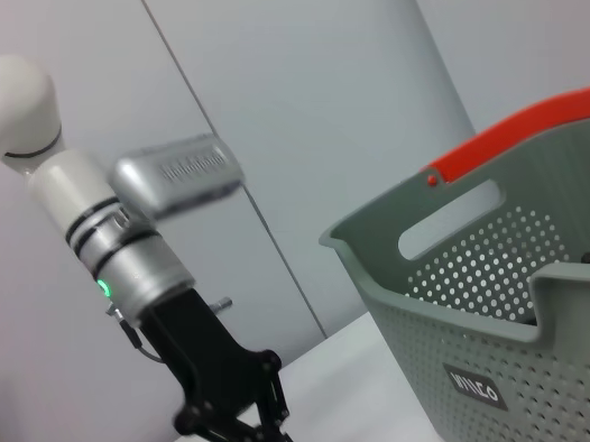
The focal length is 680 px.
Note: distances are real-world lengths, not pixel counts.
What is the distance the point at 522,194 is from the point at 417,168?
339mm

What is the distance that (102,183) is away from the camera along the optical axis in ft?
1.79

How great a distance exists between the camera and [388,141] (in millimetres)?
937

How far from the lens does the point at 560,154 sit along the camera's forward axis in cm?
61.0

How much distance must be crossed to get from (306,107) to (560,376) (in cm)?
63.3

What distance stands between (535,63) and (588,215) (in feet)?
0.63

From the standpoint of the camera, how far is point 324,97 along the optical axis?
0.91 m

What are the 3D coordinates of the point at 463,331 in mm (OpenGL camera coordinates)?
(91, -60, -364)

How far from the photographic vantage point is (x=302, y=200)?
906 mm

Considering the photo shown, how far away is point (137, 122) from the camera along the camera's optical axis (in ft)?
2.76

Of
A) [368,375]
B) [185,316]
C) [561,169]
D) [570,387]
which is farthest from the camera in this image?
[368,375]

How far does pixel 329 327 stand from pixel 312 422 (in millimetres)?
229

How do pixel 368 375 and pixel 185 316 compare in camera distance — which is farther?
pixel 368 375

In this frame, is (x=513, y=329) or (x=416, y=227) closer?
(x=513, y=329)

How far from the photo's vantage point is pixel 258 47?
879 mm

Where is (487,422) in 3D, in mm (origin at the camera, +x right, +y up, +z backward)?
(119, -125, -419)

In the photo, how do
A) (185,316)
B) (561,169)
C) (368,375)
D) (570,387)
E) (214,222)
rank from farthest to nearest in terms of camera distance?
(214,222) > (368,375) > (561,169) > (185,316) > (570,387)

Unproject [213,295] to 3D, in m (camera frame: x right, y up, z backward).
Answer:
(-0.104, -0.096, -0.877)

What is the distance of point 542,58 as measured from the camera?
0.70 metres

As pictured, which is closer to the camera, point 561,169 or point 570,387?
point 570,387

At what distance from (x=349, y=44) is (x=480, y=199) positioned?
0.950 ft

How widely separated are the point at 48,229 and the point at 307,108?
35.7 centimetres

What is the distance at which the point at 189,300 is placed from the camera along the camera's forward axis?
0.52m
